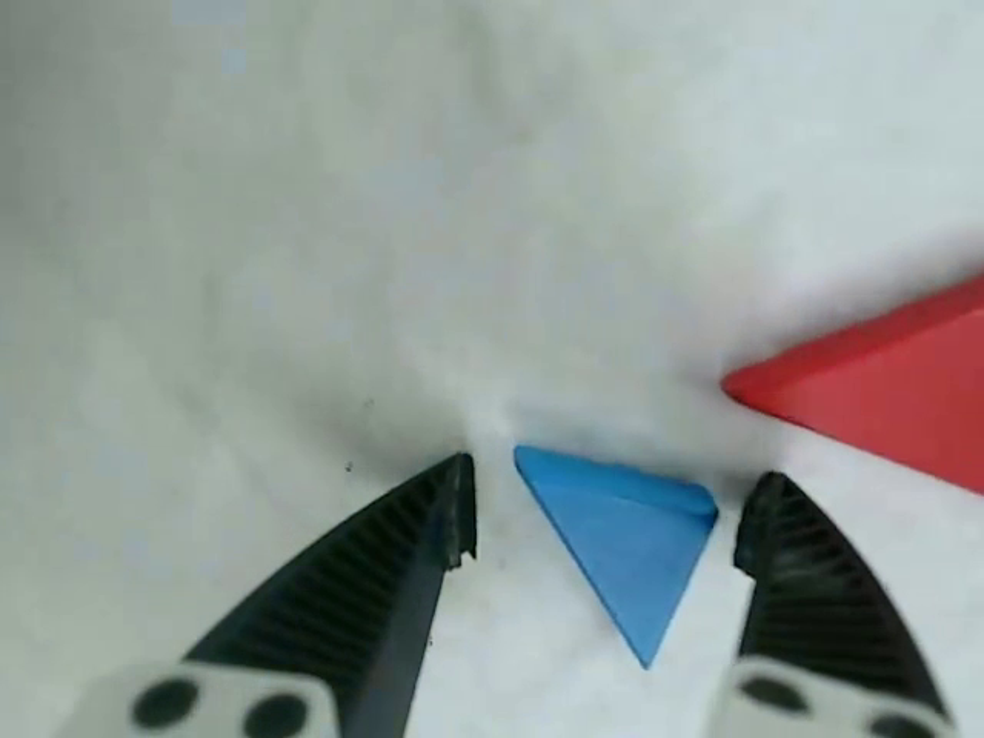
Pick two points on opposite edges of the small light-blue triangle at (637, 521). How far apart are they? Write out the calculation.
True span: about 2.5 cm
Edges: (576, 561), (696, 484)
Span in pixels = sqrt((696 - 576)^2 + (561 - 484)^2) = 143 px
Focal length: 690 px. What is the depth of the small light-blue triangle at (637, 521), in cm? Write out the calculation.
Distance = focal length * true span / span in pixels = 690 * 2.5 / 143 = 12.1 cm
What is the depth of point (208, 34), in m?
0.09
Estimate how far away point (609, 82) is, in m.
0.10
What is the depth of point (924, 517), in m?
0.12
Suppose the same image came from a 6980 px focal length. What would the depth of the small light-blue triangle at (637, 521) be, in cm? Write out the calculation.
Distance = focal length * true span / span in pixels = 6980 * 2.5 / 143 = 122.0 cm
